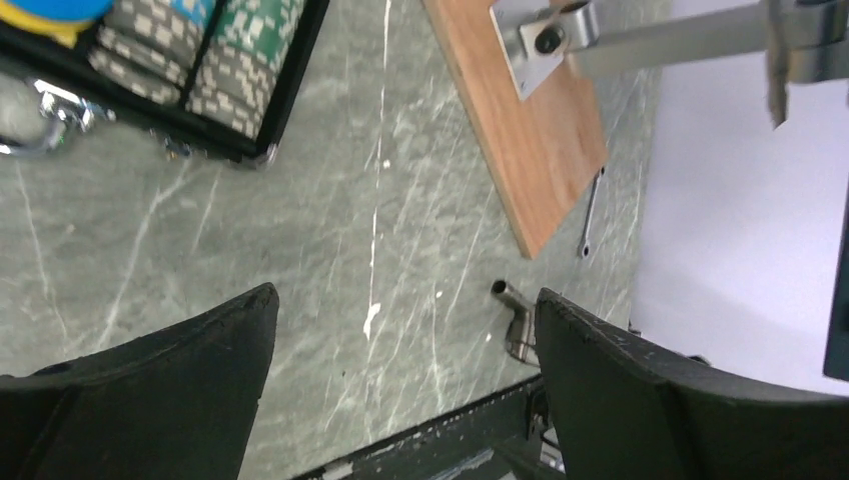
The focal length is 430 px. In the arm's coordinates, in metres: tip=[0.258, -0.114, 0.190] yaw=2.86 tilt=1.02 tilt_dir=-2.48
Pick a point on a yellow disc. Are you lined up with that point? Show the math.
Yellow disc: pixel (63, 30)
Spot straight below the gripper: (219, 241)
Offset right in the picture ≈ -0.075 m
Offset up in the picture ≈ 0.103 m
Picture right, in the arm's axes = (cos(yaw), sin(yaw)) = (cos(2.86), sin(2.86)) = (-0.961, 0.278)
Picture up, in the arm's axes = (-sin(yaw), cos(yaw)) = (-0.278, -0.961)
Move = offset right * picture right + offset up * picture up = -0.075 * (-0.961, 0.278) + 0.103 * (-0.278, -0.961) = (0.043, -0.120) m
Target = tip + move = (0.258, -0.114) + (0.043, -0.120) = (0.301, -0.234) m
Length of the move = sqrt(0.043^2 + (-0.120)^2) = 0.127 m
Lined up (within 0.02 m)? 0.127 >= 0.02, so no
